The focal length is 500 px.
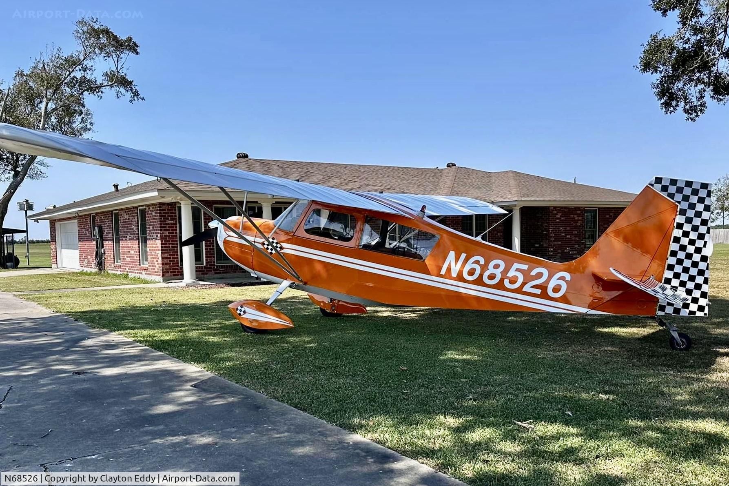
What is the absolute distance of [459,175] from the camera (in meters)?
22.0

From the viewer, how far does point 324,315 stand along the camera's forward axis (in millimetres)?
9312

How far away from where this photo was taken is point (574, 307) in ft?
20.7

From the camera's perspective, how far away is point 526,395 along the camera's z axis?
4594mm

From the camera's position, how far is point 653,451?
11.1ft

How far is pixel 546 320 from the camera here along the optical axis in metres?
8.99

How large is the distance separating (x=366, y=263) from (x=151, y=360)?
3196mm

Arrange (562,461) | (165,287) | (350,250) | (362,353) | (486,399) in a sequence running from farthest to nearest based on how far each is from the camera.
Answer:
(165,287) → (350,250) → (362,353) → (486,399) → (562,461)

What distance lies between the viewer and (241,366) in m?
5.77

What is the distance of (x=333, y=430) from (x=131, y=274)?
16.9 meters

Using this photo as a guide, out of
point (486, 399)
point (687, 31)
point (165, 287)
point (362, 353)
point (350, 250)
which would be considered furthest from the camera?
point (165, 287)

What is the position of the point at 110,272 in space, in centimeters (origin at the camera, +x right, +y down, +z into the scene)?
(-1033, 120, 2036)

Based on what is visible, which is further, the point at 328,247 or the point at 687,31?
the point at 687,31

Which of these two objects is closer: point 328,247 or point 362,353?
point 362,353

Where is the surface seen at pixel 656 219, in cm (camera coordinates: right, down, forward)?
(348, -28, 595)

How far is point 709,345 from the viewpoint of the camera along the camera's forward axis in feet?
21.7

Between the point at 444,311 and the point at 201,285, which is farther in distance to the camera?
the point at 201,285

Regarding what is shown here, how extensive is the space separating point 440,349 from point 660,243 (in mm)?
2955

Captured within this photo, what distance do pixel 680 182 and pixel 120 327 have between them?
8.45 meters

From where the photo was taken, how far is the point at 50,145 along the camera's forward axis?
514 cm

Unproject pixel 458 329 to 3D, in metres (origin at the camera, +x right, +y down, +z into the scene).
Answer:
(1.55, 1.41, 8.21)

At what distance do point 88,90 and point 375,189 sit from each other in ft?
64.4

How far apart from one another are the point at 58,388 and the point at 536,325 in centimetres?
694
